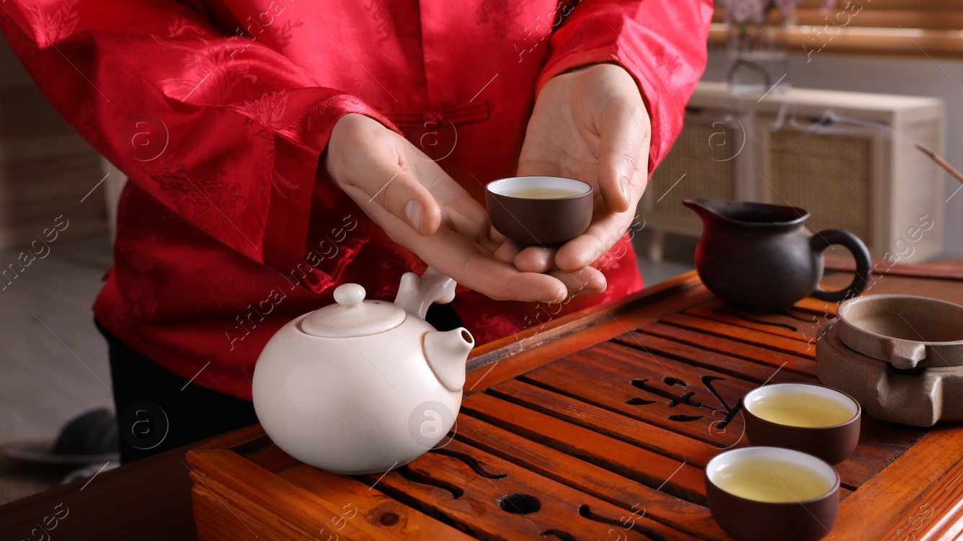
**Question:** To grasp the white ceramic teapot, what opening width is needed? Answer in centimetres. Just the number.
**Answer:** 11.5

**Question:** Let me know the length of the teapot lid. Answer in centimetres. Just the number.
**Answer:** 5.4

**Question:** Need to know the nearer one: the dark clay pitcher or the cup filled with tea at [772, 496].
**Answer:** cup filled with tea

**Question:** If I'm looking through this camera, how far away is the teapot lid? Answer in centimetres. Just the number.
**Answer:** 72.9

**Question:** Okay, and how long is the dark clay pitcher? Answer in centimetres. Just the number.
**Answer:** 11.7

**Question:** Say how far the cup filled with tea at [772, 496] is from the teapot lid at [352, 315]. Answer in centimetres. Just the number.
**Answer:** 23.7

